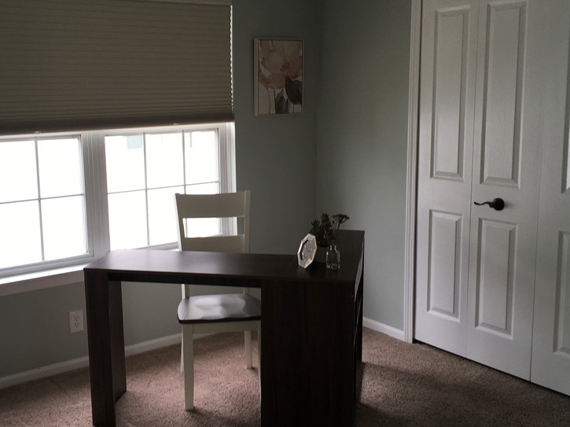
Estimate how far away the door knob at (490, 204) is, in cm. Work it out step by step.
Opposite edges: (474, 201), (504, 209)
Actual size ≈ 15.8 cm
Size in pixels = sqrt((504 - 474)^2 + (209 - 201)^2) = 31 px
Focal length ≈ 670 px
Depth = focal length * actual size / size in pixels = 670 * 15.8 / 31 = 341.5 cm
